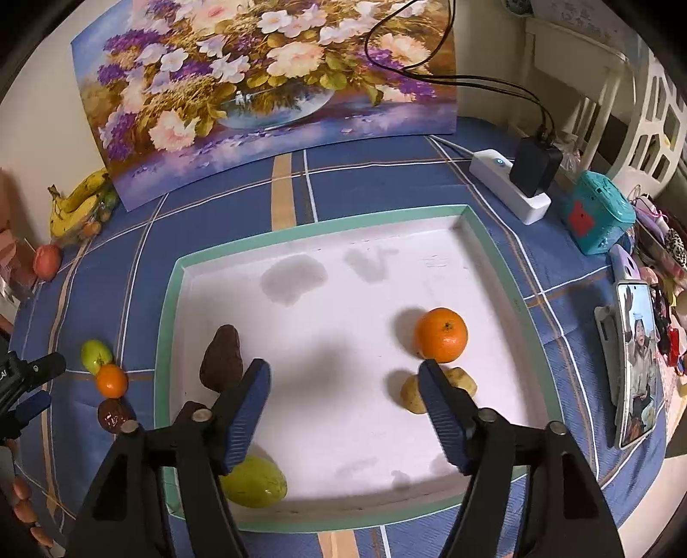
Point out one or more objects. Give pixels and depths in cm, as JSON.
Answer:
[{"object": "brown avocado", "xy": [221, 359], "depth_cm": 16.9}, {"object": "power strip", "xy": [509, 189], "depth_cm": 24.9}, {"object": "green mango", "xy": [253, 482], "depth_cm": 12.2}, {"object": "flower painting", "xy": [266, 90], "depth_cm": 26.8}, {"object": "white tray", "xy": [476, 261], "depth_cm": 22.1}]

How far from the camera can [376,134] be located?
343mm

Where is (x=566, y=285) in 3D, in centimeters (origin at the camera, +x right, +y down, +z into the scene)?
(23.6, -1.0, 20.2)

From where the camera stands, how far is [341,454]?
15.7 centimetres

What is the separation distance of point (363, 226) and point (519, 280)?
16.0 centimetres

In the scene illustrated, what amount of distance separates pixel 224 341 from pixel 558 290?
0.310m

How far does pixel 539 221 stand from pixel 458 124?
259mm

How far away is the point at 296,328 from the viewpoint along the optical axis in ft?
0.677

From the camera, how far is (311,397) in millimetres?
179

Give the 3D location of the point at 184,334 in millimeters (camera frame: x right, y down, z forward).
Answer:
(-146, 36, 210)

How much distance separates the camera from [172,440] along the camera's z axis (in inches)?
2.43

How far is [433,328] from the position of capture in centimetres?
16.5

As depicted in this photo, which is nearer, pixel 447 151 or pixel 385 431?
pixel 385 431

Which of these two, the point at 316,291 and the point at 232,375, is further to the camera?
the point at 316,291

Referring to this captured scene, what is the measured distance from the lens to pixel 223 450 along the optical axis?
6.1 cm

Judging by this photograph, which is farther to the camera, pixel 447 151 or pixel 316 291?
pixel 447 151

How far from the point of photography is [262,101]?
27.8 centimetres

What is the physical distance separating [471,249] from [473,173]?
0.482 ft
